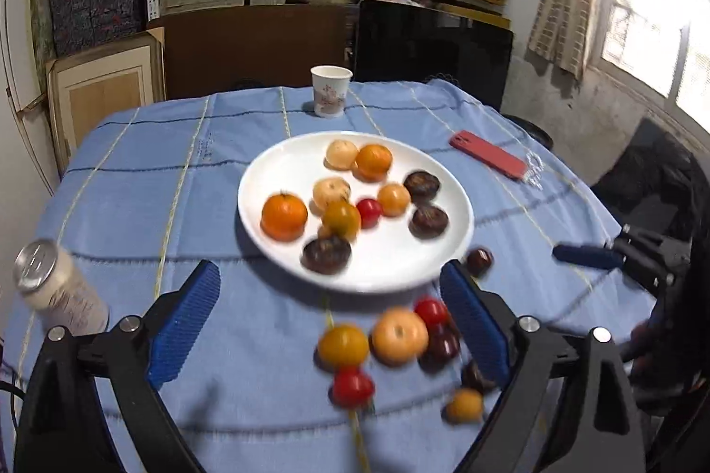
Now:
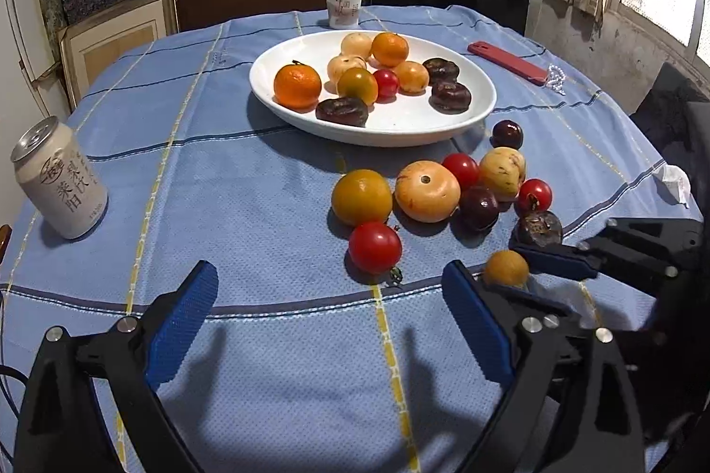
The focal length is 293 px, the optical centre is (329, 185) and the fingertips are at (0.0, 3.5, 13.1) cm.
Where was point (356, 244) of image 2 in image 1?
[338, 387]
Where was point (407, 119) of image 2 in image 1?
[387, 258]
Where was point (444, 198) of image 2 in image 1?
[413, 347]
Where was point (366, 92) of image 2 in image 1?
[350, 230]
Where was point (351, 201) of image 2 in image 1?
[334, 355]
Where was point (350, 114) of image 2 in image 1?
[335, 262]
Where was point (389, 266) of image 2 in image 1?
[364, 400]
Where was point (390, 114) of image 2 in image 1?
[372, 249]
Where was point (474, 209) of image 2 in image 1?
[439, 352]
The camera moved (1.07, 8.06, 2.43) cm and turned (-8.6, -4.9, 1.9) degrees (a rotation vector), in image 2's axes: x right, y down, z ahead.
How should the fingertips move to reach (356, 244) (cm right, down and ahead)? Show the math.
Same point in image 1: (338, 387)
Lens distortion: too large to triangulate
Depth ≈ 15.5 cm
Right of the camera = (x - centre x) · depth / focal length = (356 - 329) · 15.5 / 293 = 1.4 cm
Down from the camera = (y - centre y) · depth / focal length = (244 - 185) · 15.5 / 293 = 3.1 cm
From the fingertips = (right, down, depth) - fingertips = (1.4, 3.1, 15.5) - (0.0, 3.5, 13.1) = (1.4, -0.4, 2.4) cm
If I closed now, would that point be between the fingertips? no
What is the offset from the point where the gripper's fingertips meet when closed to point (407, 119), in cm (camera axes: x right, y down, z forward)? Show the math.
Same point in image 1: (387, 258)
Lens distortion: small
Without the rotation = (387, 258) rotated by (8.6, 4.9, -1.9) degrees = (413, 211)
Parallax in y = 211 - 119 = 92 px
Pixels from centre = 211 - 185 = 26 px
Depth = (focal length · move down - pixels from centre · move ahead) / parallax = (293 · 8.06 - 26 · 2.43) / 92 = (2361.58 - 63.18) / 92 = 2298.4 / 92 = 25.0 cm
Right of the camera ≈ 7.0 cm
Down from the camera ≈ -5.9 cm
From the fingertips = (right, down, depth) - fingertips = (7.0, -5.9, 25.0) - (0.0, 3.5, 13.1) = (7.0, -9.4, 11.9) cm
If I closed now, would that point be between the fingertips? no
